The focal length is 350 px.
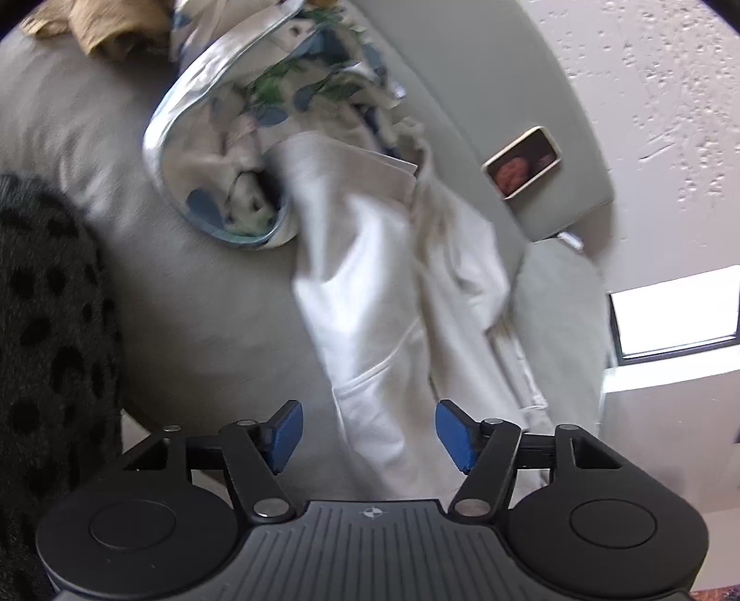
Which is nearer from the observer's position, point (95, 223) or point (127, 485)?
point (127, 485)

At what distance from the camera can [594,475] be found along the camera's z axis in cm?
6.3

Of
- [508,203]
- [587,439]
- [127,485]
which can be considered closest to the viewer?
[127,485]

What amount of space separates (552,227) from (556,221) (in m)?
0.018

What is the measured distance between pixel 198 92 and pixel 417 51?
2.063 feet

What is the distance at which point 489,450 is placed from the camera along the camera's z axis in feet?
0.271

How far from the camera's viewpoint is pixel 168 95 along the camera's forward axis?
13.5 centimetres

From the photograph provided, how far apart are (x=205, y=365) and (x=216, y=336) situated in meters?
0.018

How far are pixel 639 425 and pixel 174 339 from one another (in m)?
1.959

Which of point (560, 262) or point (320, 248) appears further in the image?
point (560, 262)

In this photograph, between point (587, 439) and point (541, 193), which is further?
point (541, 193)

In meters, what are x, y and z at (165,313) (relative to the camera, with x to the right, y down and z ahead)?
(-0.114, -0.006, 0.162)

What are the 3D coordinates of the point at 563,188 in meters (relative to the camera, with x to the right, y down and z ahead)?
(0.425, -0.312, 0.669)

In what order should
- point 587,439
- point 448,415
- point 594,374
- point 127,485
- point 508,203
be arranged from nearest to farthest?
point 127,485
point 587,439
point 448,415
point 594,374
point 508,203

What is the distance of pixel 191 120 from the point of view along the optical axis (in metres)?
0.148

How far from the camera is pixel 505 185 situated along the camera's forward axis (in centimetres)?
66.7

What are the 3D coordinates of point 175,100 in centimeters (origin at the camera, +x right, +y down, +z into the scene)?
(-10.9, -12.1, 13.3)

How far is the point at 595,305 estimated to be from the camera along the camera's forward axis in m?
0.684

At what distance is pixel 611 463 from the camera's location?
69 millimetres

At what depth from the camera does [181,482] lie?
0.062 metres

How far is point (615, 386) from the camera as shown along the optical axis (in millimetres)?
1269

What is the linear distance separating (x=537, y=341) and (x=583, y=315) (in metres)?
0.218

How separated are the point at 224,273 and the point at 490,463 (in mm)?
172
